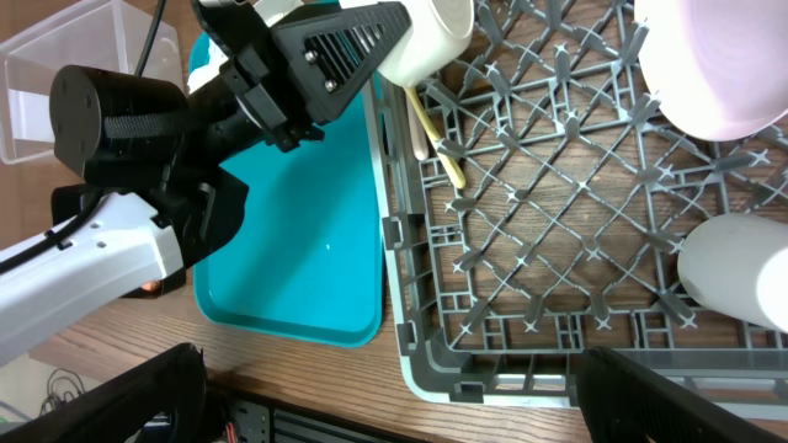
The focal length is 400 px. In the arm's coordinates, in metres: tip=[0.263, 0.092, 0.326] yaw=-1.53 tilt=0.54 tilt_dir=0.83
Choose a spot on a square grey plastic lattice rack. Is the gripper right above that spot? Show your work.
Square grey plastic lattice rack: pixel (532, 256)
Spot straight below the gripper: (521, 237)
Gap right in the image ≈ 0.011 m
Gap up in the image ≈ -0.018 m
Image right, in the arm's axes = (cos(yaw), sin(yaw)) = (cos(-1.53), sin(-1.53)) = (0.041, -0.999)
Image up, in the arm's axes = (-sin(yaw), cos(yaw)) = (0.999, 0.041)
Move = gap right × image right + gap up × image up = 0.011 × (0.041, -0.999) + (-0.018) × (0.999, 0.041) = (-0.018, -0.012) m
Goal = tip + move = (0.263, 0.092) + (-0.018, -0.012) = (0.245, 0.080) m
Length of the move = √((-0.018)² + (-0.012)²) = 0.022 m
Lined up (within 0.02 m)? 0.022 ≥ 0.02, so no
